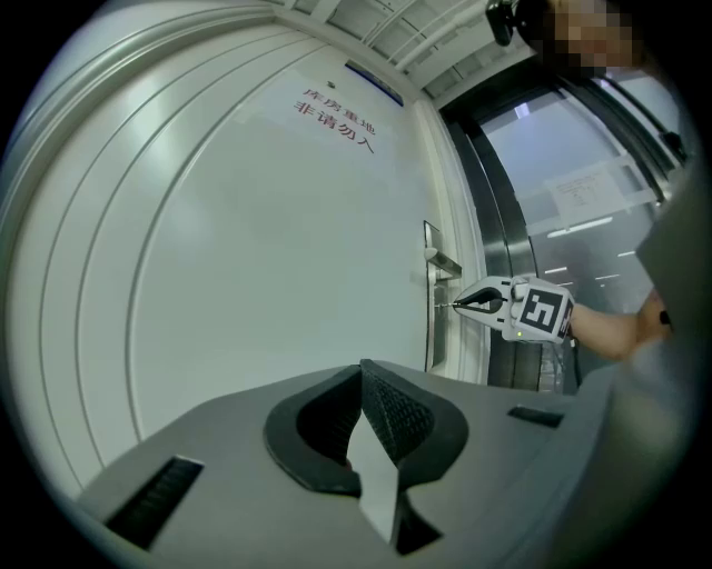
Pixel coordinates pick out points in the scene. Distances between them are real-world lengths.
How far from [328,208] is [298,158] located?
0.09 meters

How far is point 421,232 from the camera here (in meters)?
0.36

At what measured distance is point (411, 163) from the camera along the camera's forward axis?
1.316 feet

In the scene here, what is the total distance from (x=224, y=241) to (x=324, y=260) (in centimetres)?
11.9

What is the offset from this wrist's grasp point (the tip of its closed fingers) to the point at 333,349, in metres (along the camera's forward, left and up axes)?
(0.091, 0.042, -0.032)

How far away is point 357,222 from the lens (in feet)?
0.83

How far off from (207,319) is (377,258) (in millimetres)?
238

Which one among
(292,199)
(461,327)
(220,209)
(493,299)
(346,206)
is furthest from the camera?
(461,327)

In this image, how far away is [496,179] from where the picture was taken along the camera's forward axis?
2.200 ft

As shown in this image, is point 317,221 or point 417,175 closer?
point 317,221

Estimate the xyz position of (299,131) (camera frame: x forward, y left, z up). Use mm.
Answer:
(212, 100, 250)

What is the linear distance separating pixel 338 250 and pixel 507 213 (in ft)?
2.92

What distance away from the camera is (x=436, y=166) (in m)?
0.48

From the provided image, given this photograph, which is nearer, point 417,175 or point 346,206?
point 346,206

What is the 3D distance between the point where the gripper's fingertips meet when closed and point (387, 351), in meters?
0.16

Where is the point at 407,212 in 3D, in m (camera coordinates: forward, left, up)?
(0.341, -0.104, 0.151)

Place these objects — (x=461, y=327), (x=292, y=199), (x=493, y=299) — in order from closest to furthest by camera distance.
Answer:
(x=292, y=199), (x=493, y=299), (x=461, y=327)

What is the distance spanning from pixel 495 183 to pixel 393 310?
0.98 metres

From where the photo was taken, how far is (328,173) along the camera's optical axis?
0.23m

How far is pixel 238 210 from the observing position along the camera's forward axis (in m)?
0.16

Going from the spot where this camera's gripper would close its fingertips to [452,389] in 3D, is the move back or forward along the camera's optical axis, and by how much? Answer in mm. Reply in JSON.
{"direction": "back", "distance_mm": 42}

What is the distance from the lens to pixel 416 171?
410mm

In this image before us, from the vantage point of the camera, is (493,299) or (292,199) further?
(493,299)

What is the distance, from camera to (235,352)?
13.8 cm

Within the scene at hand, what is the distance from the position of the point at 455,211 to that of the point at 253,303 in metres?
0.54

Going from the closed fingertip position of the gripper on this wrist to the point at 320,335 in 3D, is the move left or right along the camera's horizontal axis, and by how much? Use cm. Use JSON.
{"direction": "left", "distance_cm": 5.5}

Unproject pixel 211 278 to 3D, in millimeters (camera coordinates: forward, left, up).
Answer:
(135, 148, 4)
